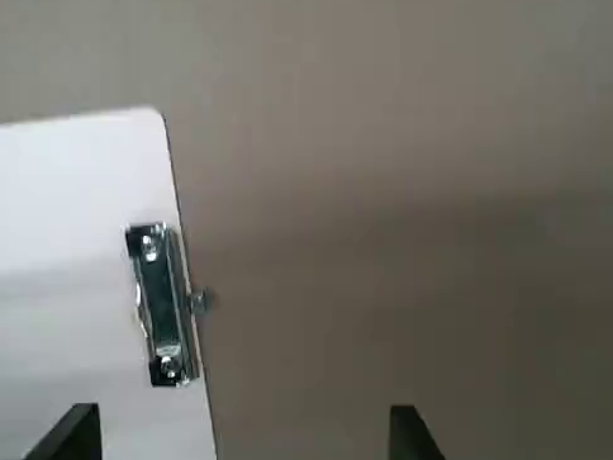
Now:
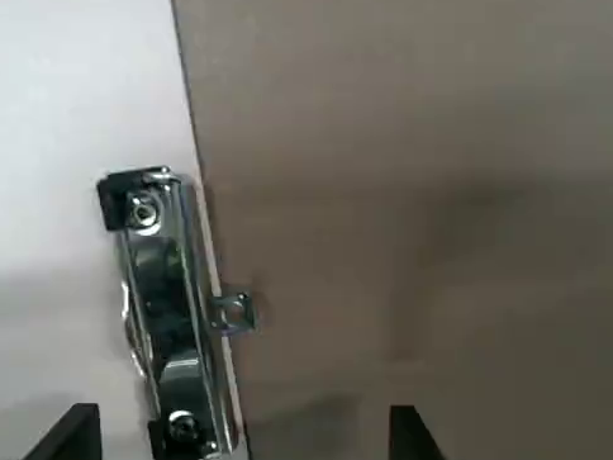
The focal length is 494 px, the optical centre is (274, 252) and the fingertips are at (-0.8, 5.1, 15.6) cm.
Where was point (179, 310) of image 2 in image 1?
[168, 301]
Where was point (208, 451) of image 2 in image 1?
[182, 380]
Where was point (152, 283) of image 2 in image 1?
[153, 287]
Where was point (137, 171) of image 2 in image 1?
[147, 225]
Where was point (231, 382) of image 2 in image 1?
[196, 343]
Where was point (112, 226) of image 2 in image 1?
[132, 254]
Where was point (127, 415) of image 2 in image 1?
[134, 357]
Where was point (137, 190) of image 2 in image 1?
[147, 236]
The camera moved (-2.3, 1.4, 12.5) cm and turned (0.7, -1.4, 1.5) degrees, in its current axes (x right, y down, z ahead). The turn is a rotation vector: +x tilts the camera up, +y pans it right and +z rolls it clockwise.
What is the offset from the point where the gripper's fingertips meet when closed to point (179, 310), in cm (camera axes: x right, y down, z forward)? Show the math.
In image 1: (168, 301)
Lens distortion: small
Without the rotation = (168, 301) rotated by (-0.7, 1.4, -1.5) degrees = (182, 309)
Shift in x = 182 - 179 = 3 px, too small to triangulate
Depth by eye: about 14.7 cm
Right of the camera = (x - centre x) * depth / focal length = (179 - 274) * 14.7 / 494 = -2.8 cm
Down from the camera = (y - centre y) * depth / focal length = (310 - 252) * 14.7 / 494 = 1.7 cm
Offset = (right, down, depth) - fingertips = (-2.8, 1.7, 14.7) - (-0.8, 5.1, 15.6) = (-2.0, -3.4, -0.9) cm
Between the fingers? no
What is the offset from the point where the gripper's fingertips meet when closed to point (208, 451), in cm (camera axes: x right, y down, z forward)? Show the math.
In image 1: (182, 380)
Lens distortion: small
Without the rotation = (182, 380) rotated by (-0.7, 1.4, -1.5) degrees = (198, 388)
Shift in y = 388 - 451 = -63 px
Pixels from centre = 388 - 252 = 136 px
Depth = (focal length * move down - pixels from centre * move ahead) / shift = (494 * 1.4 - 136 * 12.5) / (-63) = (691.6 - 1700) / (-63) = -1008.4 / (-63) = 16.0 cm
Right of the camera = (x - centre x) * depth / focal length = (208 - 274) * 16.0 / 494 = -2.1 cm
Down from the camera = (y - centre y) * depth / focal length = (451 - 252) * 16.0 / 494 = 6.4 cm
Offset = (right, down, depth) - fingertips = (-2.1, 6.4, 16.0) - (-0.8, 5.1, 15.6) = (-1.3, 1.3, 0.4) cm
Between the fingers? maybe
